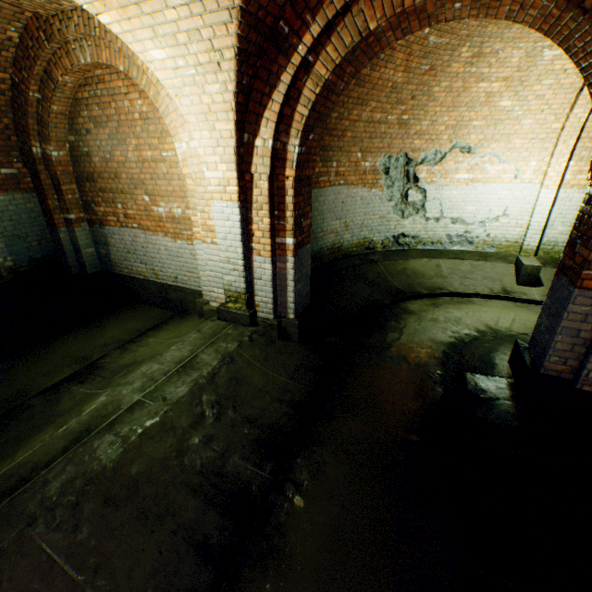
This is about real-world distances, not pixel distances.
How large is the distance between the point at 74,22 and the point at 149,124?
1.40 metres

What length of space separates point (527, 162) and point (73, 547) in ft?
31.1

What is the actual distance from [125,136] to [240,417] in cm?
500

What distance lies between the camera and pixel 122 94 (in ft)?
15.6

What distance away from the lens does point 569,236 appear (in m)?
3.40

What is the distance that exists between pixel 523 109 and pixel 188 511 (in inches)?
343

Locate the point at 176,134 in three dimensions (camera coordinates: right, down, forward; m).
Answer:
(-1.73, -2.33, 4.27)

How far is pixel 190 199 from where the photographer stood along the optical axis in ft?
15.3

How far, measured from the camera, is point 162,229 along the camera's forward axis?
18.2 ft

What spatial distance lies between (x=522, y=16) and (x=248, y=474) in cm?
508

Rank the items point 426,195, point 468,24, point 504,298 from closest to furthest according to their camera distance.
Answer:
point 468,24 < point 504,298 < point 426,195

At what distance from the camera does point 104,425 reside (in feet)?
9.68

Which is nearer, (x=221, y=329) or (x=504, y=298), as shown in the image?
(x=221, y=329)

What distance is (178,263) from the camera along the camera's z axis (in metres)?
5.70

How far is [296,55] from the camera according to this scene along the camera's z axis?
10.3ft

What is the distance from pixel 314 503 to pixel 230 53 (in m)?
4.40

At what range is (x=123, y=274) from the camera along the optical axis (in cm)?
653

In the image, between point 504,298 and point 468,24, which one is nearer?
point 468,24

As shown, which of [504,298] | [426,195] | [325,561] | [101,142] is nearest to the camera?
[325,561]

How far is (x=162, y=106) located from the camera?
4.19m

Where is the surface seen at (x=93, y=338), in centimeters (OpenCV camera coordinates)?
(-360, 75, 527)

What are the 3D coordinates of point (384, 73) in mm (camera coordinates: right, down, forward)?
(1547, -3896, 5184)
